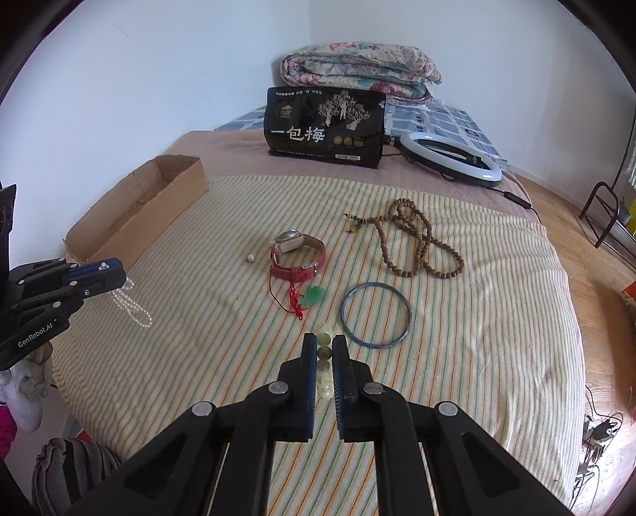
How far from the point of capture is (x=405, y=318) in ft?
0.742

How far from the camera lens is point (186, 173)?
0.318 m

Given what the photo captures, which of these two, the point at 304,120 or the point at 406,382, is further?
the point at 304,120

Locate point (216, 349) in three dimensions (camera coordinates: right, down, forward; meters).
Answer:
(-0.098, 0.070, 0.211)

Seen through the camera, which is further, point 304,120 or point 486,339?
point 304,120

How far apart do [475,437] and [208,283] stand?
0.273 m

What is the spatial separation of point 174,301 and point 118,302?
10.4cm

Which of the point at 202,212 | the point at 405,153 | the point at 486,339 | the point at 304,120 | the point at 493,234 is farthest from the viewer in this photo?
the point at 405,153

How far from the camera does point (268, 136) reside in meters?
0.434

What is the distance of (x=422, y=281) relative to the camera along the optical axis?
0.251m

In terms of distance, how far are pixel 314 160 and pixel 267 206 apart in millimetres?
172

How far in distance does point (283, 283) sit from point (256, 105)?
1.039 m

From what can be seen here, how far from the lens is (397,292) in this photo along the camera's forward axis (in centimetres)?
24.2

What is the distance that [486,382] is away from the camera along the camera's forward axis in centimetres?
17.5

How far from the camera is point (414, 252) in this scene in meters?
0.280

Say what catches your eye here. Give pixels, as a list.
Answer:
- pale bead bracelet [324, 365]

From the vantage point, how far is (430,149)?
474 mm

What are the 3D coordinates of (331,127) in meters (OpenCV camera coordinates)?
(0.022, -0.276, 0.394)
